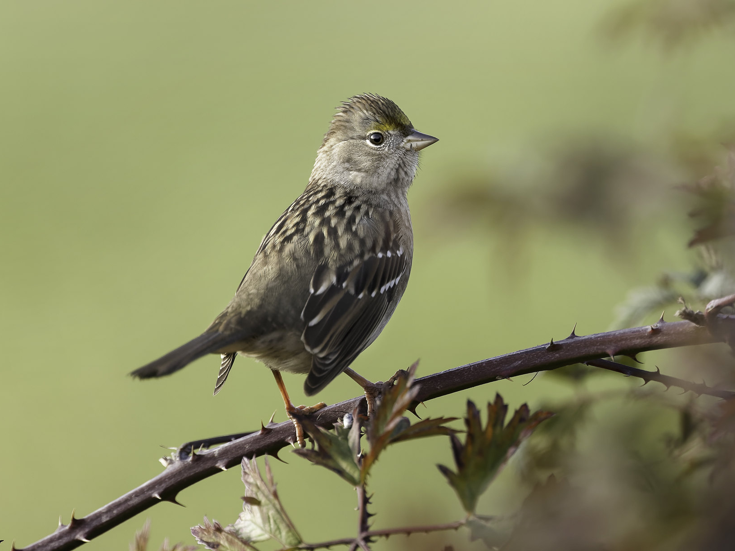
[request] Would you say the bird located at (324, 260) is wider than 9.1 cm? Answer in JSON.
[reply] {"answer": false}
